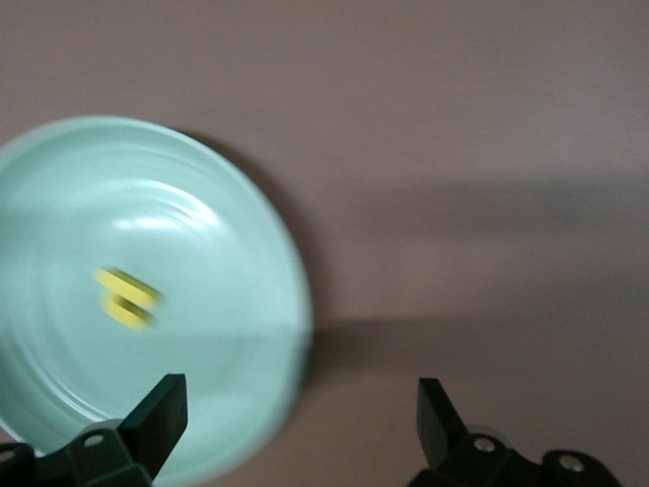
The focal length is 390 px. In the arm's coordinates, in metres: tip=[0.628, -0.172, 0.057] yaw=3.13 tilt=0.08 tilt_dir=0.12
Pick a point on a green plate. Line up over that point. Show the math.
Green plate: pixel (127, 195)
Going straight down, the gripper lands at: (318, 345)
Gap right in the picture ≈ -0.104 m
Gap up in the picture ≈ 0.088 m
Picture right, in the arm's axes = (cos(yaw), sin(yaw)) = (cos(3.13), sin(3.13)) = (-1.000, 0.012)
Picture up, in the arm's axes = (-sin(yaw), cos(yaw)) = (-0.012, -1.000)
Move = gap right × picture right + gap up × picture up = -0.104 × (-1.000, 0.012) + 0.088 × (-0.012, -1.000) = (0.103, -0.089) m
New position = tip + move = (0.628, -0.172) + (0.103, -0.089) = (0.731, -0.261) m
Length of the move = √(0.103² + (-0.089)²) = 0.136 m
Already lined up (within 0.02 m)? 0.136 ≥ 0.02, so no
